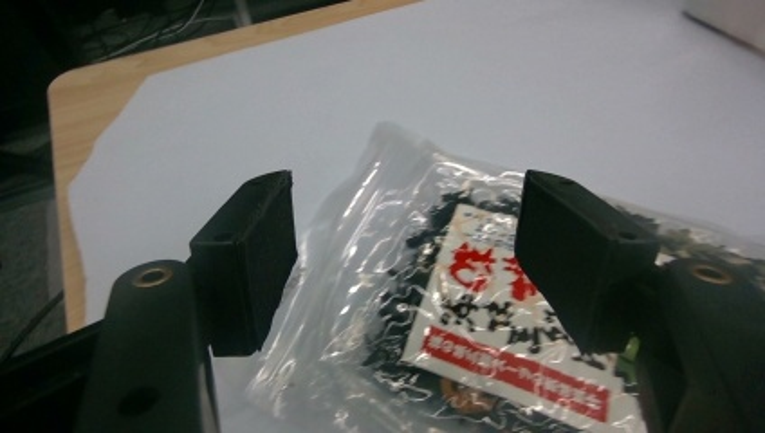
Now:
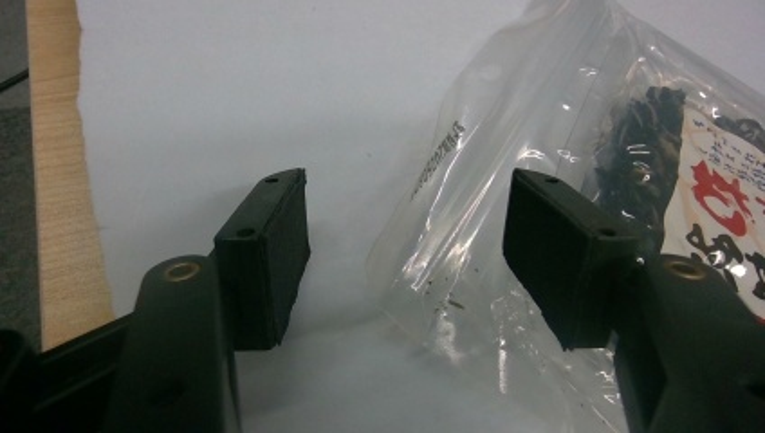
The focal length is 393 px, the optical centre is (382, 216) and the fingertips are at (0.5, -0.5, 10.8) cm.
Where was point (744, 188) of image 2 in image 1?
[495, 253]
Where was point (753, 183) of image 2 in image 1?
[505, 246]
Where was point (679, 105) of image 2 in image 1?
[453, 205]
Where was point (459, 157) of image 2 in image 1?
[300, 291]
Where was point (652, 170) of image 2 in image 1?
[421, 262]
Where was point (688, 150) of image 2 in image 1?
[452, 238]
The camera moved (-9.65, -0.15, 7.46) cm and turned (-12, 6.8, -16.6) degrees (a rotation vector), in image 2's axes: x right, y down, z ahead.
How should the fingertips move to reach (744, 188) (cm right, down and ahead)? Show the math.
Match in image 1: (495, 253)
Lens distortion: small
With the camera's turn undone = (495, 253) rotated by (12, -6.8, 16.6) degrees = (443, 195)
Parallax in x = 443 − 744 = -301 px
Pixels from centre = 443 − 382 = 61 px
Depth = (focal length × move right − pixels from centre × move ahead) ÷ parallax = (393 × (-9.65) − 61 × 7.46) ÷ (-301) = (-3792.45 − 455.06) ÷ (-301) = -4247.51 ÷ (-301) = 14.1 cm
Right of the camera = (x − centre x) × depth ÷ focal length = (744 − 382) × 14.1 ÷ 393 = 13.0 cm
Down from the camera = (y − centre y) × depth ÷ focal length = (188 − 216) × 14.1 ÷ 393 = -1.0 cm
From the fingertips = (right, down, depth) − fingertips = (13.0, -1.0, 14.1) − (0.5, -0.5, 10.8) = (12.5, -0.5, 3.3) cm
Between the fingers? no
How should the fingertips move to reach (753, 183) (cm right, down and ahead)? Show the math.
Match in image 1: (505, 246)
Lens distortion: small
With the camera's turn undone = (505, 246) rotated by (12, -6.8, 16.6) degrees = (454, 191)
Parallax in x = 454 − 753 = -299 px
Pixels from centre = 454 − 382 = 72 px
Depth = (focal length × move right − pixels from centre × move ahead) ÷ parallax = (393 × (-9.65) − 72 × 7.46) ÷ (-299) = (-3792.45 − 537.12) ÷ (-299) = -4329.57 ÷ (-299) = 14.5 cm
Right of the camera = (x − centre x) × depth ÷ focal length = (753 − 382) × 14.5 ÷ 393 = 13.7 cm
Down from the camera = (y − centre y) × depth ÷ focal length = (183 − 216) × 14.5 ÷ 393 = -1.2 cm
From the fingertips = (right, down, depth) − fingertips = (13.7, -1.2, 14.5) − (0.5, -0.5, 10.8) = (13.2, -0.7, 3.7) cm
Between the fingers? no
